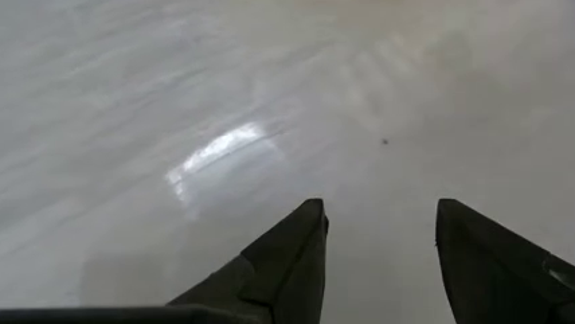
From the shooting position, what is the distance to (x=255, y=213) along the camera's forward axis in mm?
152

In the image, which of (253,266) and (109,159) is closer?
(253,266)

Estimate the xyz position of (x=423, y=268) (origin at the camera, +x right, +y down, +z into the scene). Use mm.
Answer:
(50, 39, 156)

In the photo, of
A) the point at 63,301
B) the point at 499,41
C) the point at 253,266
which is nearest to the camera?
the point at 253,266

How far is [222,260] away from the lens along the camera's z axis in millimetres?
148

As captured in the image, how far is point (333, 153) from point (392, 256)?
0.043 metres

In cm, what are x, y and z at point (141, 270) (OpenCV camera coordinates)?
(-4.5, 3.4, 14.4)

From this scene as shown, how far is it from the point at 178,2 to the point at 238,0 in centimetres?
2.1

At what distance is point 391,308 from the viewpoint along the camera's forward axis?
15.2 cm

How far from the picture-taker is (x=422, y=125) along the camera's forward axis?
16.5 cm

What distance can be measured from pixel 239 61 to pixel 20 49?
0.230ft

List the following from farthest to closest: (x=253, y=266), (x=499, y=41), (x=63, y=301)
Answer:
(x=499, y=41)
(x=63, y=301)
(x=253, y=266)

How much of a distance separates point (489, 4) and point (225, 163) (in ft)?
0.432

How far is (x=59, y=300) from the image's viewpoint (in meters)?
0.140

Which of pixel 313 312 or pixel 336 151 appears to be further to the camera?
pixel 336 151

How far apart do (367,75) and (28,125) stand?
11.6 centimetres

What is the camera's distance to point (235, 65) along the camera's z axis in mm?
159

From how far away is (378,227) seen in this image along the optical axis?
15.6cm

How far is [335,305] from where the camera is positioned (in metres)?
0.150

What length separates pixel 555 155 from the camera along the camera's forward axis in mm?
170

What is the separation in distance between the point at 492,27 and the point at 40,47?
172mm

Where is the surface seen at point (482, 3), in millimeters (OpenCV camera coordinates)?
(85, -69, 178)

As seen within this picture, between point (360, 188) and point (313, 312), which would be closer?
point (313, 312)
